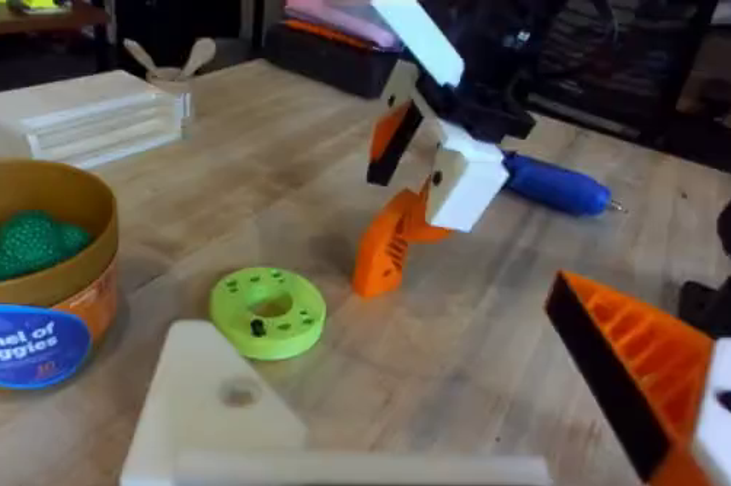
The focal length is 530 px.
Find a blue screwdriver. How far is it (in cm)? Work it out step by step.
Location: (549, 184)
Endpoints: (557, 208), (569, 171)
Apparent size = √((569 − 557)² + (208 − 171)²) = 39 px
Real size ≈ 4.4 cm
Distance from the camera = focal length × real size ÷ apparent size = 530 × 4.4 ÷ 39 = 59.8 cm
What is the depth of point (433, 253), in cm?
52.2
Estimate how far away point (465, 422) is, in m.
0.36
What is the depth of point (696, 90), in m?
1.65
